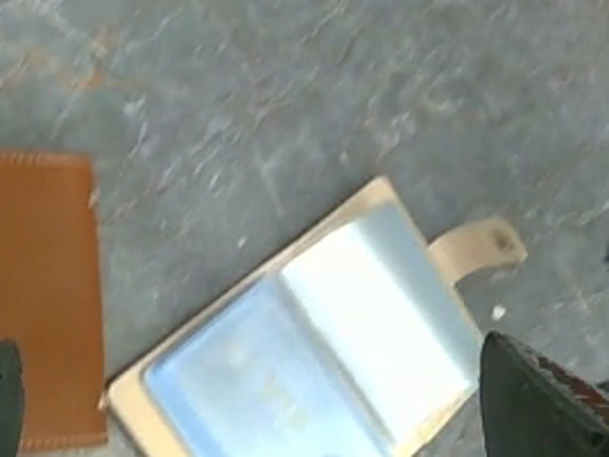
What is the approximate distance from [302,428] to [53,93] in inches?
6.33

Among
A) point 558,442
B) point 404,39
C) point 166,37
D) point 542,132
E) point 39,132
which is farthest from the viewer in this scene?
point 542,132

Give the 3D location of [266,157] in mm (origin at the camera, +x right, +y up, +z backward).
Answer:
(-17, 30, -376)

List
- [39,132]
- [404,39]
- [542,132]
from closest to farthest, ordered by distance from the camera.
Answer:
1. [39,132]
2. [404,39]
3. [542,132]

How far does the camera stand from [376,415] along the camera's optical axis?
0.37 metres

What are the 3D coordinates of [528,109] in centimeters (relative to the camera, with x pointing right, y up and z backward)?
(11.4, 6.0, -45.9)

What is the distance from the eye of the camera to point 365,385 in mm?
366

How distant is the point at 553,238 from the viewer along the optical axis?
451mm

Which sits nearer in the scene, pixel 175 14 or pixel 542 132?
pixel 175 14

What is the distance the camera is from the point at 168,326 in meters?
0.34

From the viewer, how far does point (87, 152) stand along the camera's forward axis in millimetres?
336

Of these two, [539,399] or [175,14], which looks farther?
[175,14]

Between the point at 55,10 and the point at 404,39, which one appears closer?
the point at 55,10

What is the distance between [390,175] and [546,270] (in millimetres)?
99

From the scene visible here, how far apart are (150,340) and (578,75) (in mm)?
282

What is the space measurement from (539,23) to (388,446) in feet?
0.80

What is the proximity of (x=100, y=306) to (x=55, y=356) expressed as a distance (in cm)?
2.5

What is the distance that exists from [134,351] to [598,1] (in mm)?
335

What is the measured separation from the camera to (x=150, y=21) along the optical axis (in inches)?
14.19

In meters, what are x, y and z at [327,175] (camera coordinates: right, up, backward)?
(0.009, 0.023, -0.390)

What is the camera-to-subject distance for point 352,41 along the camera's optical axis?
0.41 metres

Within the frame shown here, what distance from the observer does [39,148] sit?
0.33 metres

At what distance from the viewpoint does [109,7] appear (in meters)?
0.35
